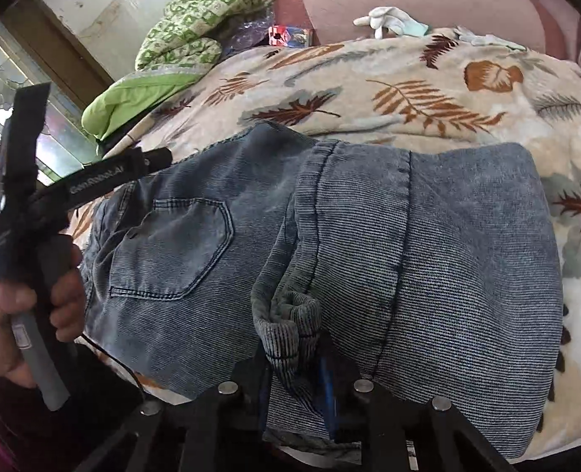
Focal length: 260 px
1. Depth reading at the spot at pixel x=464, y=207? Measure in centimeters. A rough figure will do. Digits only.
13
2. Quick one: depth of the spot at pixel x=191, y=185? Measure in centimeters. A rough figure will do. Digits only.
24
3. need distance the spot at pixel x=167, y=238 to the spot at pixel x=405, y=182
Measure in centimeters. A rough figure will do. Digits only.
19
